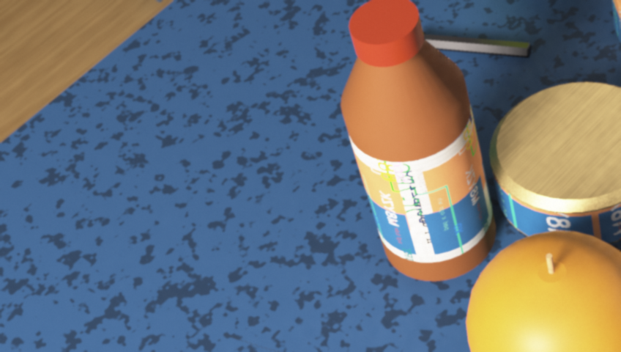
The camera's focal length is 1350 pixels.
Query: Which has more distance from the camera: the hex key at [480, 45] or the bottle at [416, 146]?
Result: hex key
Query: what depth is pixel [204, 288] at
Use cm. Number only.
Result: 68.5
Query: distance from camera to pixel [78, 338], in cm? Number only.
Result: 68.2
Query: Pixel [543, 159]: less than 47 cm from camera?
Result: Nope.
Query: Is the camera closer to pixel [346, 150] than to pixel [507, 307]?
Result: Nope.
